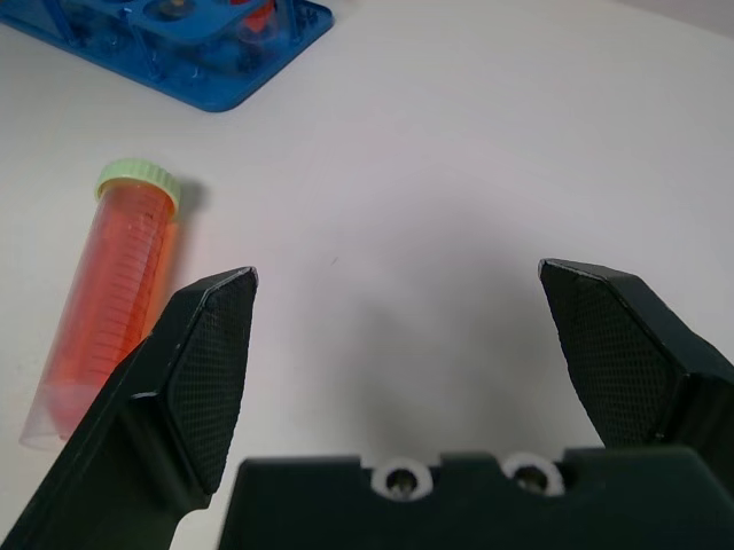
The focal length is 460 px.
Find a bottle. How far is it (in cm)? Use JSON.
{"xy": [139, 195], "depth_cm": 19.4}
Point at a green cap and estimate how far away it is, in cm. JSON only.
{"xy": [126, 169], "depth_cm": 19.2}
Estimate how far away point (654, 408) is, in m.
0.065
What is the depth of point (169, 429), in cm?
6.1
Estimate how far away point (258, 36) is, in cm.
27.7
